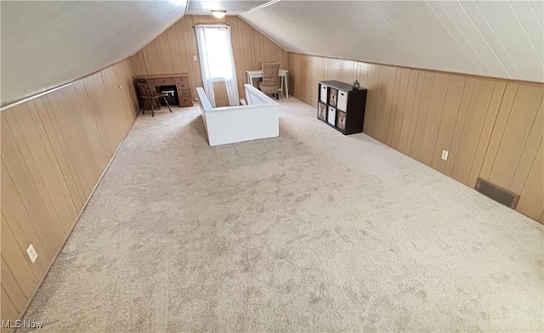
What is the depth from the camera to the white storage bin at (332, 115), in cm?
470.7
